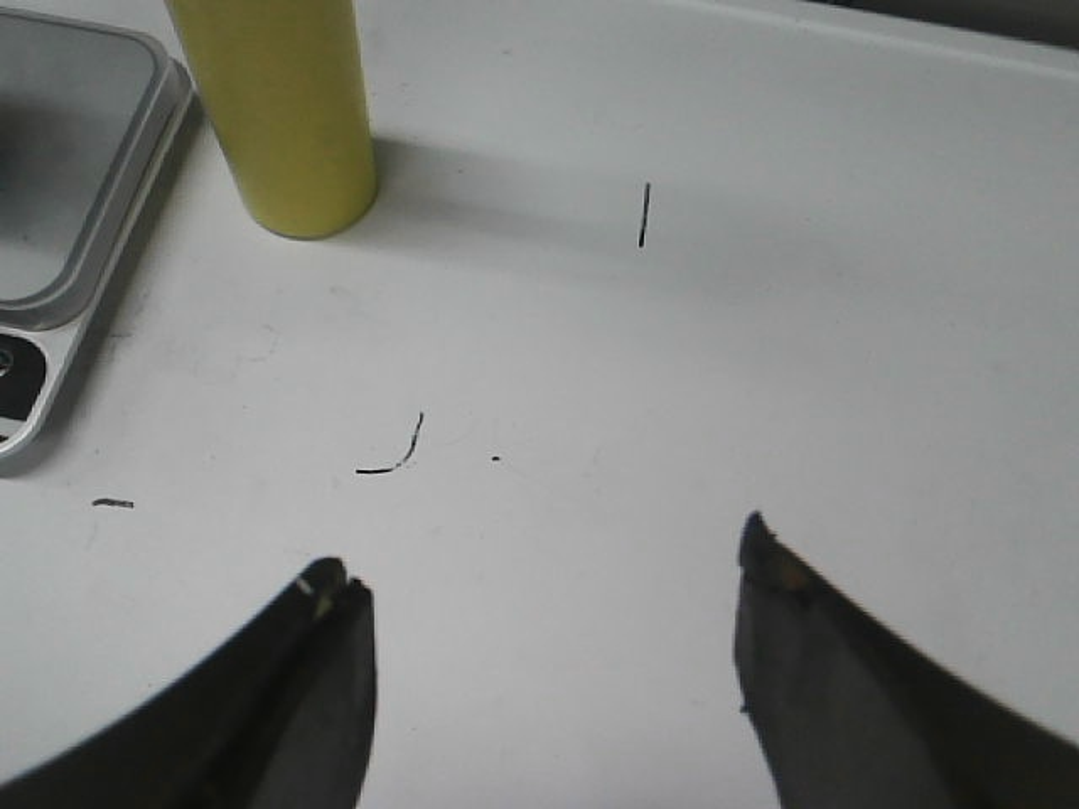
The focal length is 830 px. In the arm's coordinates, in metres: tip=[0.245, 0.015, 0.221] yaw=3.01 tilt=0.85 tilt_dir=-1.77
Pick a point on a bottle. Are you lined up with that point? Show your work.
Bottle: at (284, 110)
Going straight down, the gripper lands at: (516, 743)
Error right in the image ~ -0.087 m
Error up in the image ~ 0.207 m
Image right, in the arm's axes = (cos(yaw), sin(yaw)) = (cos(3.01), sin(3.01)) = (-0.991, 0.131)
Image up, in the arm's axes = (-sin(yaw), cos(yaw)) = (-0.131, -0.991)
Move = error right * image right + error up * image up = -0.087 * (-0.991, 0.131) + 0.207 * (-0.131, -0.991) = (0.059, -0.217) m
Goal = tip + move = (0.245, 0.015) + (0.059, -0.217) = (0.304, -0.202) m
Length of the move = sqrt(0.059**2 + (-0.217)**2) = 0.225 m
Lined up (within 0.02 m)? 0.225 >= 0.02, so no
